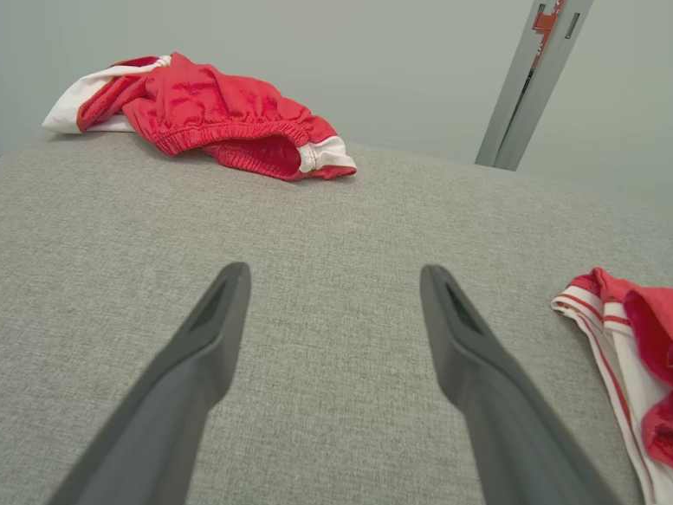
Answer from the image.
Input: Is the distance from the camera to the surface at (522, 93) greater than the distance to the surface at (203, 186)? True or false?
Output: True
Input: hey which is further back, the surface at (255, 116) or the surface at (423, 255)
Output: The surface at (255, 116)
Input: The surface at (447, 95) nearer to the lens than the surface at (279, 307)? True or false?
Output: False
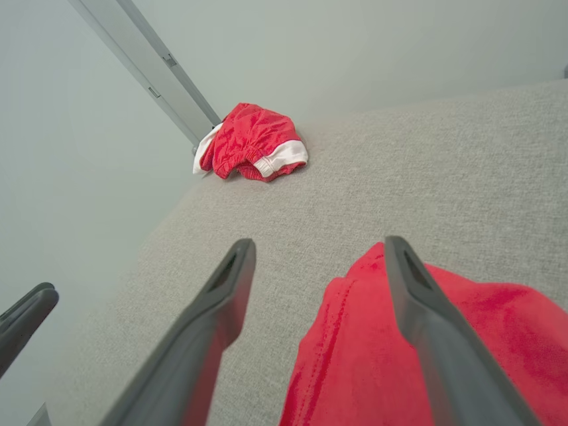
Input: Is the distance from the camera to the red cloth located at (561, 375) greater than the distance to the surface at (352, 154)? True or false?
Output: False
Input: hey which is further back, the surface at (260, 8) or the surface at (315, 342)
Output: The surface at (260, 8)
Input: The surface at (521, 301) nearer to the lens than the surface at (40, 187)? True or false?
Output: True
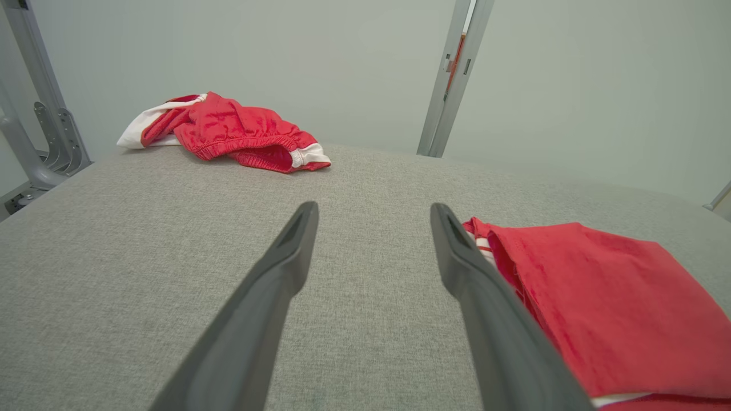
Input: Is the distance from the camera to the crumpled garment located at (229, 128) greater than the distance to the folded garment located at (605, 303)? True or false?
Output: True
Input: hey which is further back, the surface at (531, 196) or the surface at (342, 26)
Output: The surface at (342, 26)
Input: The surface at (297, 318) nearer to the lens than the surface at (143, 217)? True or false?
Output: True
